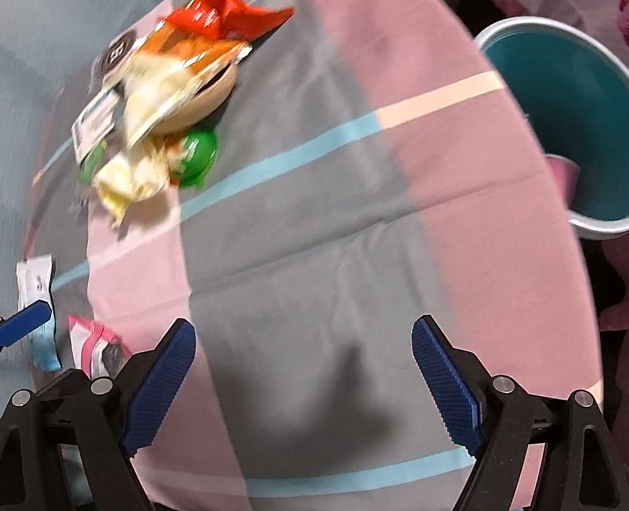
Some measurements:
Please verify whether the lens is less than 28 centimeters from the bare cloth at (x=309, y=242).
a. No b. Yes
b
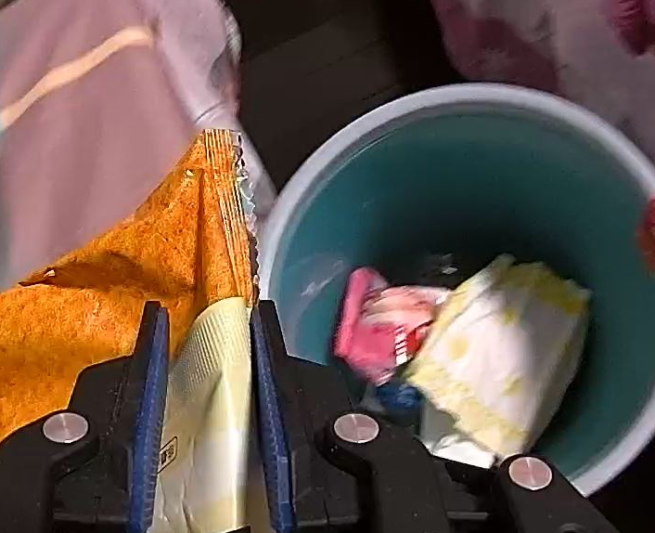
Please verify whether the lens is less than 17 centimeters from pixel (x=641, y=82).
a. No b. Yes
a
